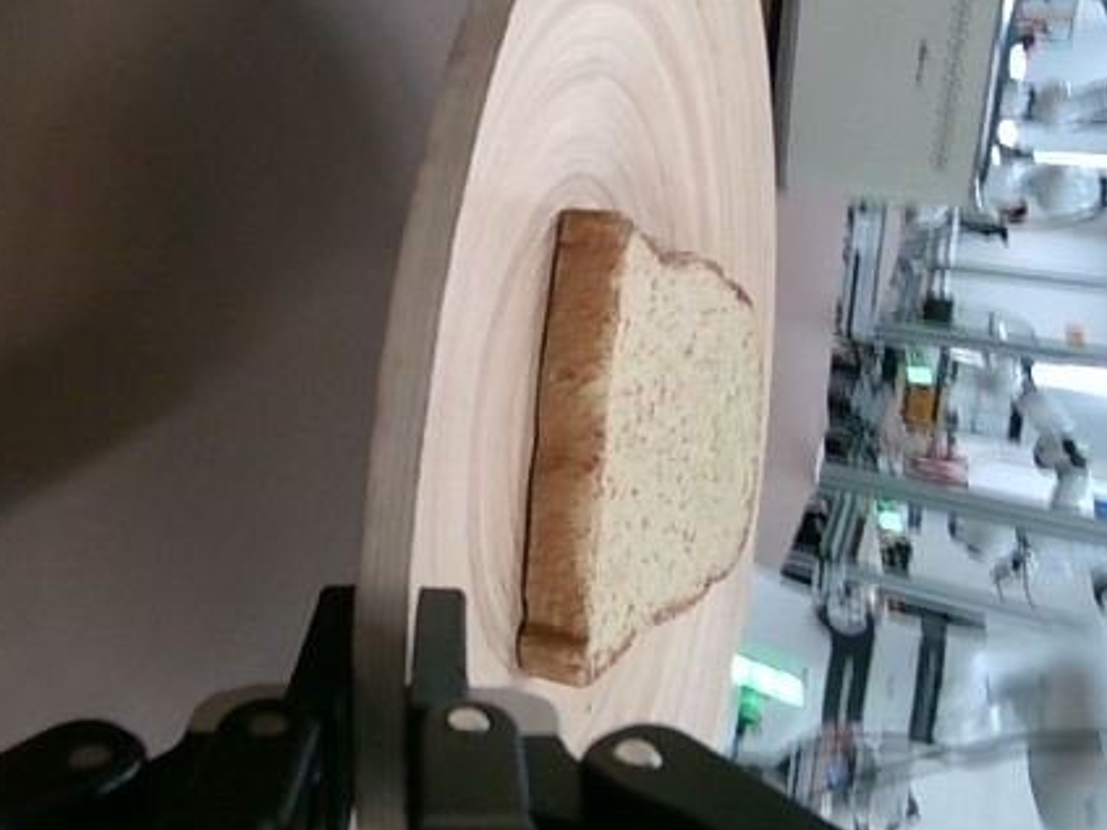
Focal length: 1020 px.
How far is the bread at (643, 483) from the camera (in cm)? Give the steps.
Physical size ~ 10.3 cm
Endpoints: (630, 644), (664, 253)
Size in the image = sqrt((664 - 630)**2 + (644 - 253)**2) = 392 px
Distance = focal length * physical size / size in the image = 1020 * 10.3 / 392 = 26.8 cm
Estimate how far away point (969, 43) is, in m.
0.778
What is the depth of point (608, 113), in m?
0.262
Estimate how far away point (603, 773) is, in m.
0.109
